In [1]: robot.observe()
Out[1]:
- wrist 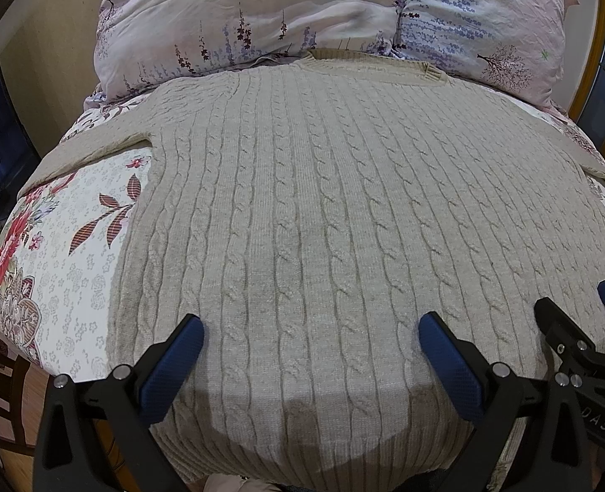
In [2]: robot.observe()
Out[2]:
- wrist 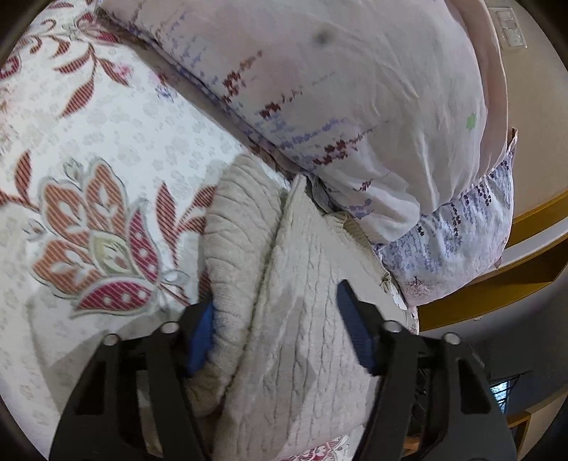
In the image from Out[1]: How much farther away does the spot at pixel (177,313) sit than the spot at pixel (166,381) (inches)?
1.6
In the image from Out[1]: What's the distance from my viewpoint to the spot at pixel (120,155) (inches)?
8.1
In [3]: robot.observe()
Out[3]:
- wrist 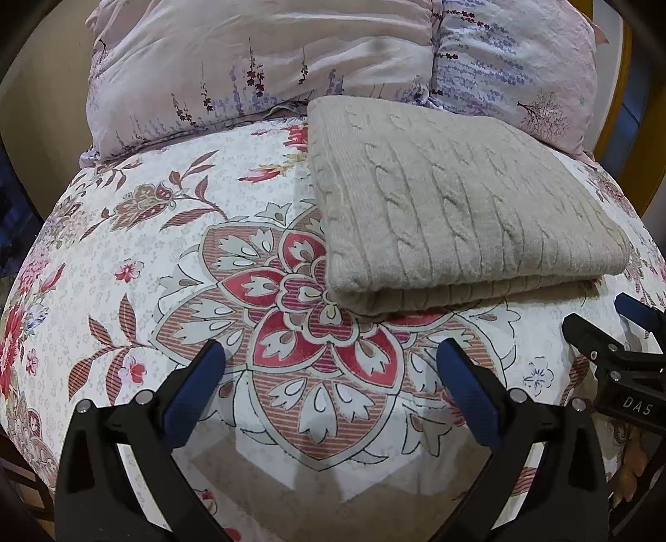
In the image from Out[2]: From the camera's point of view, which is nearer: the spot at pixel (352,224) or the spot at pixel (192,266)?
spot at pixel (192,266)
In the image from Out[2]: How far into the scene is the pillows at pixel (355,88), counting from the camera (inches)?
4.9
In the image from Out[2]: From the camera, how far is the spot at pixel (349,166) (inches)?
7.4
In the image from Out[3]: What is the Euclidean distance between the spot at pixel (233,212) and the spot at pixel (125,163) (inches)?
9.9
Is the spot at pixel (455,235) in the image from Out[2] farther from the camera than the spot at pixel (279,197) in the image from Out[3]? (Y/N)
Y
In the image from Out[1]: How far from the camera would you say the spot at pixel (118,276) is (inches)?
4.8
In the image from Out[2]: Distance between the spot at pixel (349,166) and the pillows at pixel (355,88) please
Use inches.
3.0
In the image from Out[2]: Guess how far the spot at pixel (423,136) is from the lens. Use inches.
5.9
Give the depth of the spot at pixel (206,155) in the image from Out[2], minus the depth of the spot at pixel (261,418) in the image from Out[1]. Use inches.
2.1
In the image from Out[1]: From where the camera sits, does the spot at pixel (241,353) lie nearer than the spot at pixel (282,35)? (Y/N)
Y
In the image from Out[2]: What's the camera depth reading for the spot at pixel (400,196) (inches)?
8.9
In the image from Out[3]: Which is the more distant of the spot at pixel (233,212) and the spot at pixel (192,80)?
spot at pixel (192,80)
